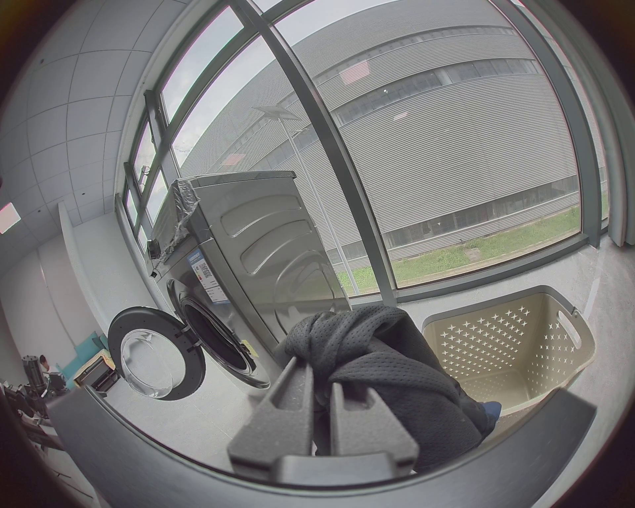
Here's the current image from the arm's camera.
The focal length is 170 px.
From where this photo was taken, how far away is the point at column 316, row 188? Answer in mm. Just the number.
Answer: 934
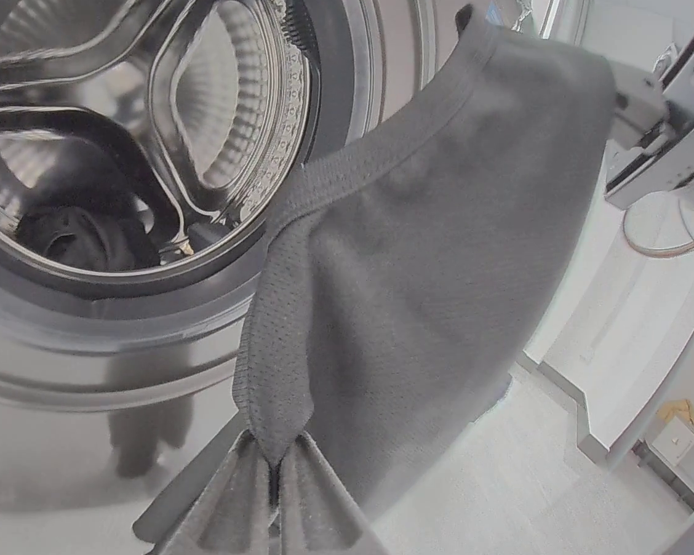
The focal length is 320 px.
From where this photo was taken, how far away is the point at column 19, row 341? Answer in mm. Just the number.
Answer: 135
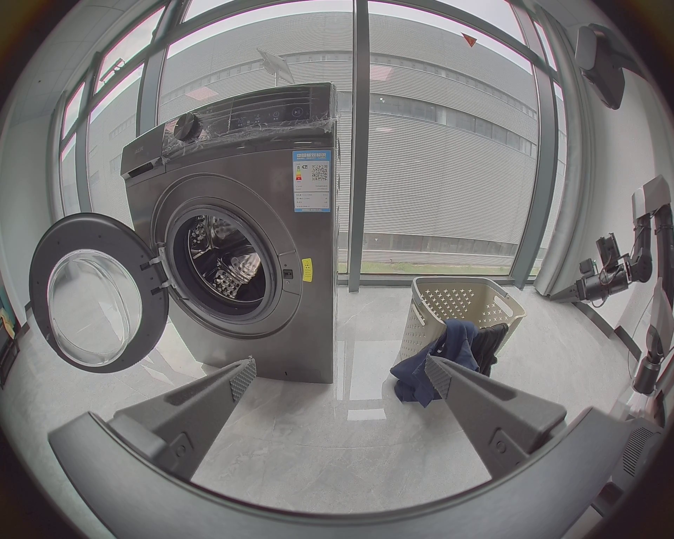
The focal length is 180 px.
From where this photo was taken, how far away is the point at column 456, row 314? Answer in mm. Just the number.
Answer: 696
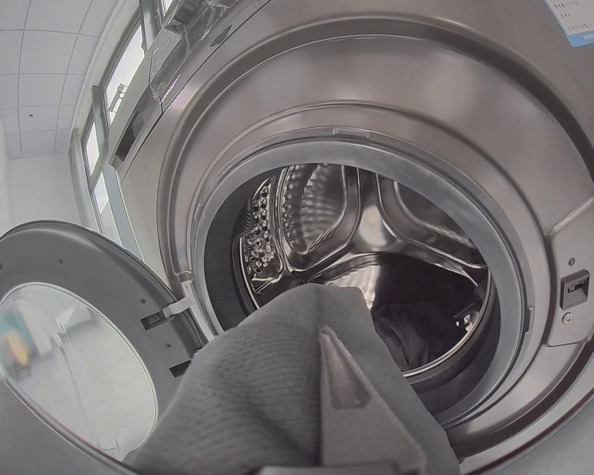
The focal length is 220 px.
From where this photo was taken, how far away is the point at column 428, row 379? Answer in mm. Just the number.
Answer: 206
